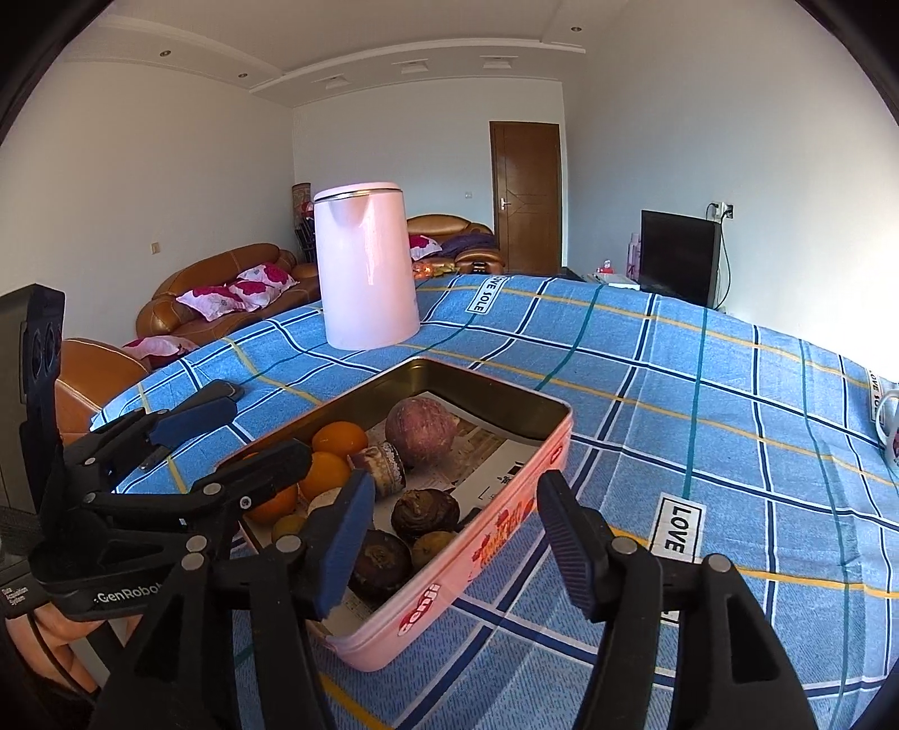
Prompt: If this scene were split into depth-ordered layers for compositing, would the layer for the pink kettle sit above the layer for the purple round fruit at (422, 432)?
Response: no

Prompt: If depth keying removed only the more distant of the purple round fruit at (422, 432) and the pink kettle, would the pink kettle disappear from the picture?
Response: yes

